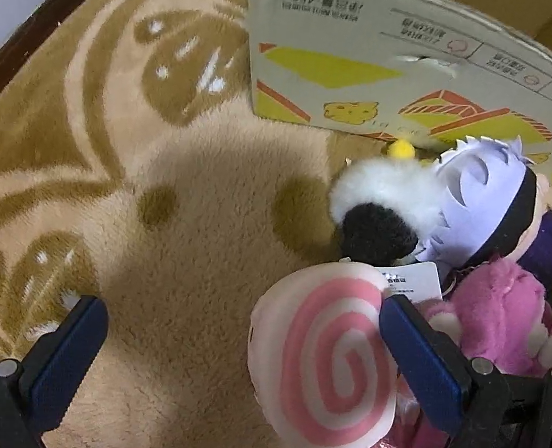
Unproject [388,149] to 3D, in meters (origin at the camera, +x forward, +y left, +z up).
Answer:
(0.174, -0.065, 0.041)

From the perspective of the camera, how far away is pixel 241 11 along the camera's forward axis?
204 mm

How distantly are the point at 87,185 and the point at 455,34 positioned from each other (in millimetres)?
204

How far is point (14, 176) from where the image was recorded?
0.550 feet

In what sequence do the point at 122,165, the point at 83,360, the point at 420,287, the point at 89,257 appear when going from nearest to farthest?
the point at 83,360, the point at 420,287, the point at 89,257, the point at 122,165

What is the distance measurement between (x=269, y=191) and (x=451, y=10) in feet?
0.40

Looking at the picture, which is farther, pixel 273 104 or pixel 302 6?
pixel 273 104

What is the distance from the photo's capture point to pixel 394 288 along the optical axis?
12.5 cm

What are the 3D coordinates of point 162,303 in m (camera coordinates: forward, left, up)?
(0.151, 0.056, -0.040)

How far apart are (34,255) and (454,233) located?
0.24 metres

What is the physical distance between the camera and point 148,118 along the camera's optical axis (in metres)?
0.18

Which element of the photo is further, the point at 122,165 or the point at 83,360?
the point at 122,165

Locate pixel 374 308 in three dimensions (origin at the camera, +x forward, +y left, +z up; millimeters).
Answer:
(111, -36, -30)

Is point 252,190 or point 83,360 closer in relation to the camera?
point 83,360

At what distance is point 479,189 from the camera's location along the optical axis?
13.0 cm

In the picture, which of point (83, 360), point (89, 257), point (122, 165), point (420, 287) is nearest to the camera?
point (83, 360)

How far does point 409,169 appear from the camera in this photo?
0.13 meters

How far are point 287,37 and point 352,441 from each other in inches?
6.07

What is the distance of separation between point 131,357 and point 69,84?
19.1 centimetres

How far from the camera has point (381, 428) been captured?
10.4 centimetres

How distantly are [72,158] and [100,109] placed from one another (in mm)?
38

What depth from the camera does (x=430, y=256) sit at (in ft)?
0.49

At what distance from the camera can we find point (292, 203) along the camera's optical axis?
0.17 m
